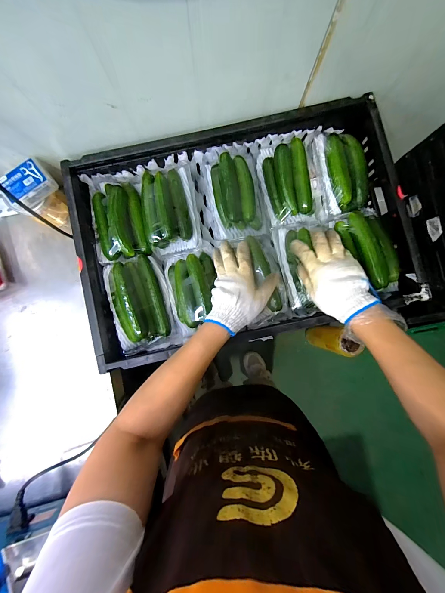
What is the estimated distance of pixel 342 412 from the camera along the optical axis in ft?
3.896

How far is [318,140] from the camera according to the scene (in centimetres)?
49.5

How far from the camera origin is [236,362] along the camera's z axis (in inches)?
51.37

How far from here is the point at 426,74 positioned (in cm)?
45.6

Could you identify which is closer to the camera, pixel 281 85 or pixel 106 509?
pixel 106 509

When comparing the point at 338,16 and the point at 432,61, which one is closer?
the point at 338,16

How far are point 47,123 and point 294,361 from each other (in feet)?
4.193

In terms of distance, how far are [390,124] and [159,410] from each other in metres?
0.735

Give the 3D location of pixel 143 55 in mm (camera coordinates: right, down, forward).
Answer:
(-106, -324, 330)

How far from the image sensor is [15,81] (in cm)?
32.9

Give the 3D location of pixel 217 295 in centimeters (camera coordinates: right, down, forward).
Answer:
(-0.7, -0.1, 40.6)

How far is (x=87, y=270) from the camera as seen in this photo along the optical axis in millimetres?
440

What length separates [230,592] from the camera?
17.0 cm

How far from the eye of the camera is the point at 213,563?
18.8cm

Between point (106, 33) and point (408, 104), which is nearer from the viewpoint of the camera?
point (106, 33)

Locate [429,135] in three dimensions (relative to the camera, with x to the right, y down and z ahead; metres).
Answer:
(0.540, -0.420, 0.640)

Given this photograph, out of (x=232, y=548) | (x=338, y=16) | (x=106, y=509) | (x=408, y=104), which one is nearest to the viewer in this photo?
(x=232, y=548)

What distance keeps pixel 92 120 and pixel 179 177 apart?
162 millimetres

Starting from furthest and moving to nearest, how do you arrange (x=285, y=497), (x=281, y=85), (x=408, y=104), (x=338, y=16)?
(x=408, y=104) > (x=281, y=85) > (x=338, y=16) > (x=285, y=497)

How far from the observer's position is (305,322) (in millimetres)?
439

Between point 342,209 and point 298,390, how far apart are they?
102.2 centimetres

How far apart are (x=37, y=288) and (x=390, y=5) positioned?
0.763 metres

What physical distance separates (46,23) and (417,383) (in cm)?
62.3
